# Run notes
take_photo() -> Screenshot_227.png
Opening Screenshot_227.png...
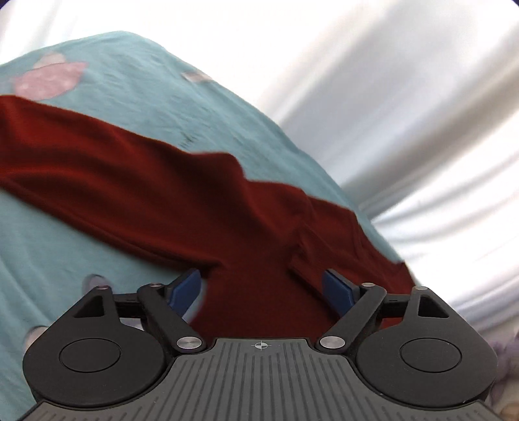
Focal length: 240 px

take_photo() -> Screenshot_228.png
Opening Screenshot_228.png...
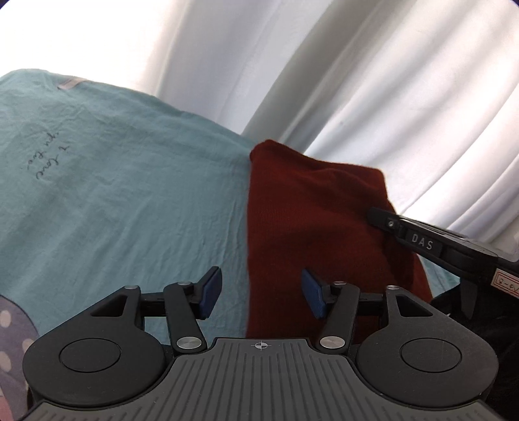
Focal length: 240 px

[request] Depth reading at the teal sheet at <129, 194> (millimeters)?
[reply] roughly 228 mm
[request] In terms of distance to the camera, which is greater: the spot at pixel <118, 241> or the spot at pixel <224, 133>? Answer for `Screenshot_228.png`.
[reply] the spot at pixel <224, 133>
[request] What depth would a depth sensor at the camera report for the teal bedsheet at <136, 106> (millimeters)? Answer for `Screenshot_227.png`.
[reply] roughly 264 mm
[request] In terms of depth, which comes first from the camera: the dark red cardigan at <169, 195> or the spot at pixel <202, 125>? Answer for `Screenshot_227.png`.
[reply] the dark red cardigan at <169, 195>
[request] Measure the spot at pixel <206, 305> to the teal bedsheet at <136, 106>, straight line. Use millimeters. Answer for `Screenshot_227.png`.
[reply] roughly 255 mm
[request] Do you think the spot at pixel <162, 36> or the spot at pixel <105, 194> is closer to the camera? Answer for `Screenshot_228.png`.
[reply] the spot at pixel <105, 194>
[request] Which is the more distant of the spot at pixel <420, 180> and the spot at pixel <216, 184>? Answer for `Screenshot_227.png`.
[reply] the spot at pixel <420, 180>
